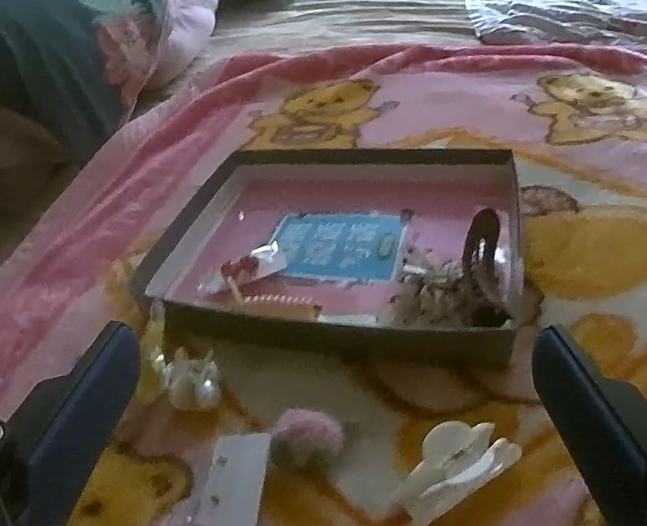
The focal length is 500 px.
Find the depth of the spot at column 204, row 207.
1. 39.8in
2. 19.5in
2
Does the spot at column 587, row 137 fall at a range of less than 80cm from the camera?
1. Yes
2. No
1
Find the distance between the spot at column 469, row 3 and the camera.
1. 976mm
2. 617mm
1
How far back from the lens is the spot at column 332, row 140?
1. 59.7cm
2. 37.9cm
1
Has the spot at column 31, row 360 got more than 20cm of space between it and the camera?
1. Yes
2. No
1
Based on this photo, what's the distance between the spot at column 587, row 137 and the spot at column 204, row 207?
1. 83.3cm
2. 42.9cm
2
